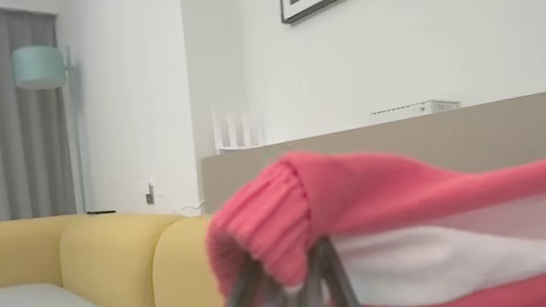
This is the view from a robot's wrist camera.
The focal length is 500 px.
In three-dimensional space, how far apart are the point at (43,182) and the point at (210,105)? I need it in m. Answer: 1.90 meters
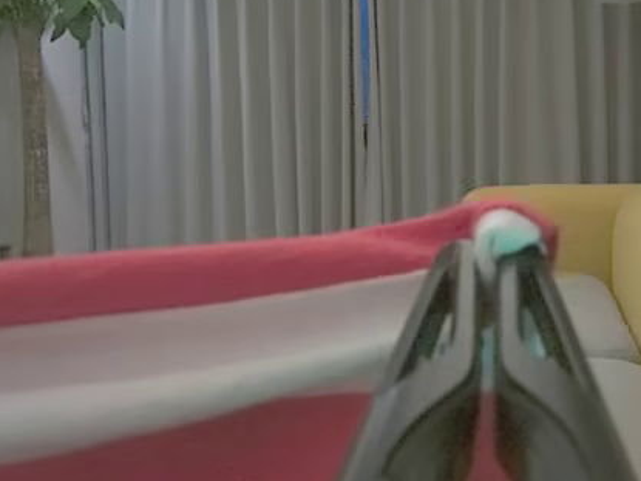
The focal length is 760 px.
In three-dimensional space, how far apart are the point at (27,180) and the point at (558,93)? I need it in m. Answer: 2.36 meters
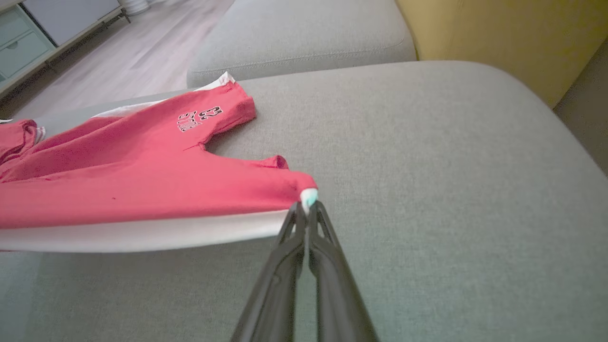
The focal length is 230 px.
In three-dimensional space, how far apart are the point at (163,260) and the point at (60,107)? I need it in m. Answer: 1.87 meters
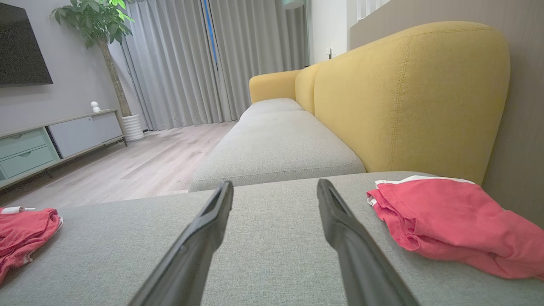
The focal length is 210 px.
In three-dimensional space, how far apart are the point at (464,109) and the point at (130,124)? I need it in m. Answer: 3.42 meters
